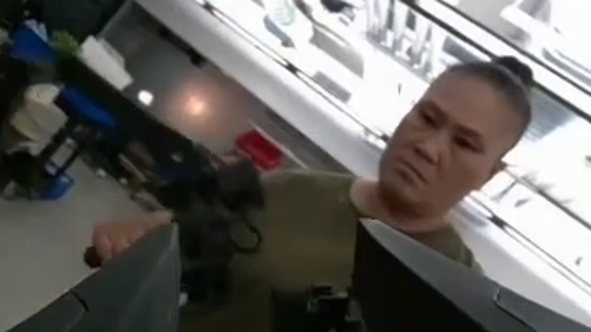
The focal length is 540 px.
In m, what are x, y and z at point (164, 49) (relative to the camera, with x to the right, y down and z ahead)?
(-1.278, -1.134, 5.137)

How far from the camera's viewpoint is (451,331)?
7.4cm

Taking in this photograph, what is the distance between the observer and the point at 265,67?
497.5 cm

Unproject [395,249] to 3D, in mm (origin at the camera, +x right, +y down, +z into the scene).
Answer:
(16, 14, 93)

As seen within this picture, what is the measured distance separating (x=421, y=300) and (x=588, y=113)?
2.932 m

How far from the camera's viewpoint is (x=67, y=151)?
385.6cm

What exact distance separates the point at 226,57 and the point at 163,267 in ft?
16.791

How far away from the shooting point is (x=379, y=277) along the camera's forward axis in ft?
0.309

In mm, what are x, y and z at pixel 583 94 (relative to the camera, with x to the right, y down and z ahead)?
(1300, -329, 2678)

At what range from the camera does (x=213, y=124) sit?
16.290 feet

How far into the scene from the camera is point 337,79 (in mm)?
4784

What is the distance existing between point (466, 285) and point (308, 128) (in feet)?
15.852

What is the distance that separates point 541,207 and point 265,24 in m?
2.731

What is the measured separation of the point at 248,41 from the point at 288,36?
0.404 meters

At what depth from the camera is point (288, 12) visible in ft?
15.734

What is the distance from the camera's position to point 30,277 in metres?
2.857

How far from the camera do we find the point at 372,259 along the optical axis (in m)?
0.097
